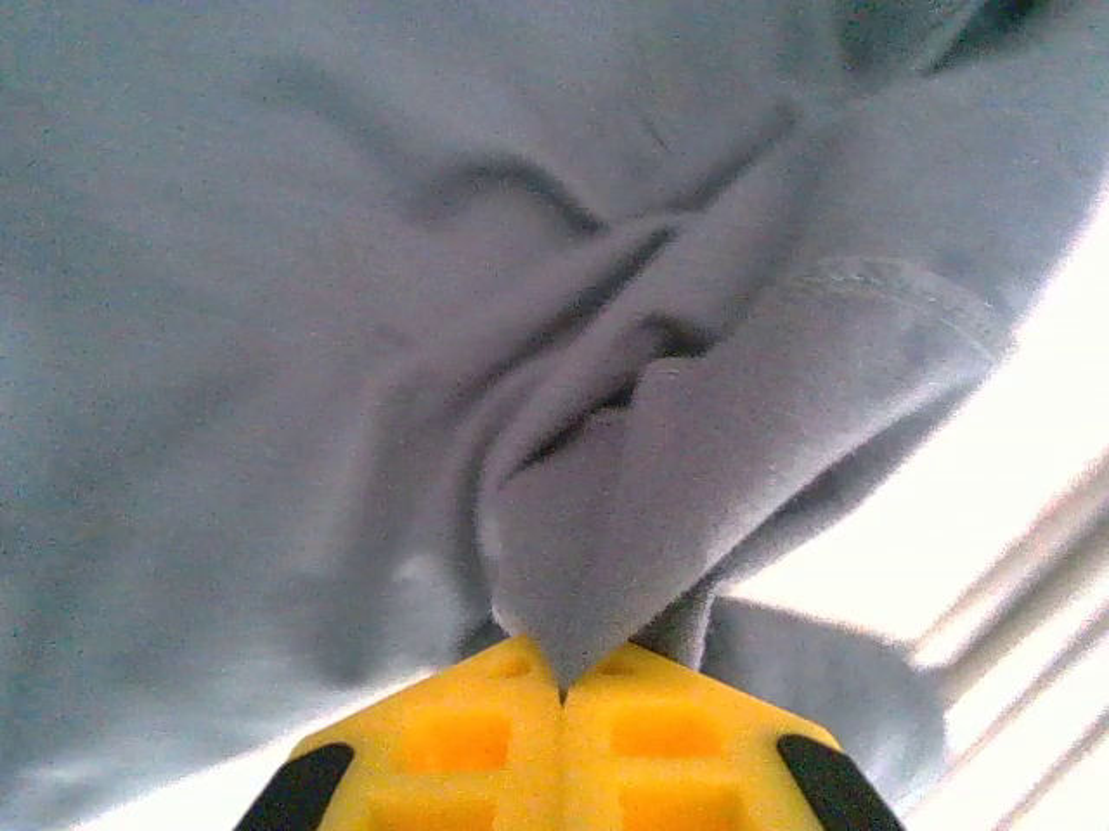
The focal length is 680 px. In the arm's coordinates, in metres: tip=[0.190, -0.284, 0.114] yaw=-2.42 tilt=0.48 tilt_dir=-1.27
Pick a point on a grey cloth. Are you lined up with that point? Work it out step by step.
Grey cloth: at (425, 315)
Going straight down, the gripper lands at: (498, 544)
Offset right in the image ≈ -0.017 m
Offset up in the image ≈ 0.061 m
Image right, in the arm's axes = (cos(yaw), sin(yaw)) = (cos(-2.42), sin(-2.42)) = (-0.751, -0.661)
Image up, in the arm's axes = (-sin(yaw), cos(yaw)) = (0.661, -0.751)
Move = offset right · image right + offset up · image up = -0.017 · (-0.751, -0.661) + 0.061 · (0.661, -0.751) = (0.053, -0.035) m
Goal = tip + move = (0.190, -0.284) + (0.053, -0.035) = (0.243, -0.319) m
Distance to move = √(0.053² + (-0.035)²) = 0.064 m
Lined up (within 0.02 m)? 0.064 ≥ 0.02, so no
